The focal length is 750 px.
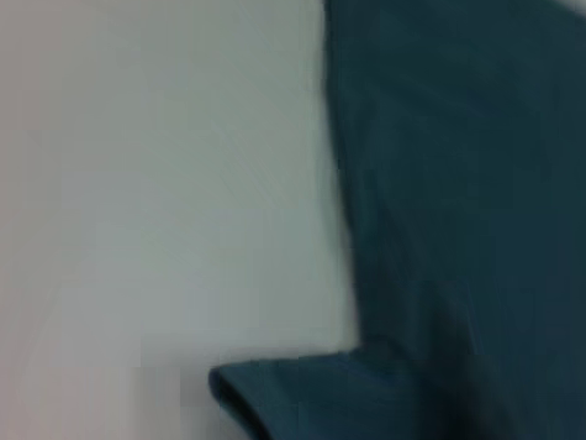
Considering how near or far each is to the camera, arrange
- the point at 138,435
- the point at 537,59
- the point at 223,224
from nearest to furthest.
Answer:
the point at 138,435 → the point at 223,224 → the point at 537,59

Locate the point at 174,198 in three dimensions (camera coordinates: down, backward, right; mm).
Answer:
(-8, -278, -44)

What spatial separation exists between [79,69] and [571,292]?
249 millimetres

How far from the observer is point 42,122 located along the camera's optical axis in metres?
0.27

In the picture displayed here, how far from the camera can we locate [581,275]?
1.257 feet

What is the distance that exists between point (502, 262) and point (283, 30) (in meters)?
0.17

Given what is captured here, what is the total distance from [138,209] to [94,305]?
46 mm

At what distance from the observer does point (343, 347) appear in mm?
274

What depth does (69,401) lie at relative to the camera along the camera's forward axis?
0.21 m

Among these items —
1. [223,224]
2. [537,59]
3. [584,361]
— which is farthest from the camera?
[537,59]

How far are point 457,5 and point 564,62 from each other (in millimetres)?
99

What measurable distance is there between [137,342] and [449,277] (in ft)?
0.48

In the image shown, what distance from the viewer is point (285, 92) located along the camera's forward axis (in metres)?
0.36

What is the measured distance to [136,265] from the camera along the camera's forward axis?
0.25m

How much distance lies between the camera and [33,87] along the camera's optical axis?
27.8 cm

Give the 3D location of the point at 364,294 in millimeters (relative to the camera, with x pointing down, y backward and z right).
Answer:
(29, -294, 28)

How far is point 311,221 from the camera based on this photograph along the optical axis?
0.31 meters

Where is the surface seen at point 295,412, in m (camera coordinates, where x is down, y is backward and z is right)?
(0.061, -0.243, 0.001)

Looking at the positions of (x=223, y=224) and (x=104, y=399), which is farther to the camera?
(x=223, y=224)

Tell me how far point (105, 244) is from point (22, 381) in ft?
0.19

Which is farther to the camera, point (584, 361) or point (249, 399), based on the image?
point (584, 361)

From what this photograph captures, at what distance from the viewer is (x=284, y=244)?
0.29m
